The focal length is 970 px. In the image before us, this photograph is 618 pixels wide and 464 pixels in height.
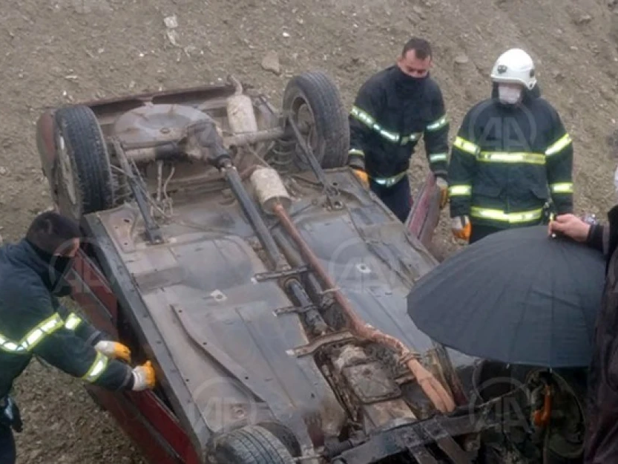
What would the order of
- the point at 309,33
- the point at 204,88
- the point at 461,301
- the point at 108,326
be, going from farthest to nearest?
the point at 309,33
the point at 204,88
the point at 108,326
the point at 461,301

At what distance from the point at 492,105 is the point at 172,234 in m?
1.94

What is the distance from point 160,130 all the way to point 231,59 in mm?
2967

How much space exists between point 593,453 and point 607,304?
1.79 ft

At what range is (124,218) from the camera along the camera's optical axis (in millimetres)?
5222

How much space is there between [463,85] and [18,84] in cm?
393

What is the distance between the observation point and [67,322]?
14.5 ft

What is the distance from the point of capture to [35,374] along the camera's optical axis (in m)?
5.69

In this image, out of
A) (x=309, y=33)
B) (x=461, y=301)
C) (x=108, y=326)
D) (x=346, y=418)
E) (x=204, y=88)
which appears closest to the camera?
(x=461, y=301)

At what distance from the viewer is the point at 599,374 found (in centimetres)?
310

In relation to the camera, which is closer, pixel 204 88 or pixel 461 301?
pixel 461 301

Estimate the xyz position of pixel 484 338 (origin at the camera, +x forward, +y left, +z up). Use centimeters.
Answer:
(304, -55, -33)

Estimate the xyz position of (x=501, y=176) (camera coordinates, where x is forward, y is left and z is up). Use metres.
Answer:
(5.60, -1.11, 0.32)

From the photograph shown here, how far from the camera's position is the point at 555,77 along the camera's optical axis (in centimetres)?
934

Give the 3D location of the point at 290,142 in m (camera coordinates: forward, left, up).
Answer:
(5.92, 0.11, 0.55)

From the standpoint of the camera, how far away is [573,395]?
11.3ft

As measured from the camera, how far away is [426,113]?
20.5 feet

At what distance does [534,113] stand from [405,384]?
2.01 metres

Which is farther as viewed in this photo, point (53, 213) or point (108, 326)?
point (108, 326)

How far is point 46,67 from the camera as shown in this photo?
787 centimetres

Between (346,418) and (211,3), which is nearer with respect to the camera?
(346,418)

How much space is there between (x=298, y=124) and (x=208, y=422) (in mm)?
2598

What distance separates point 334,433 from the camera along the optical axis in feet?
13.4
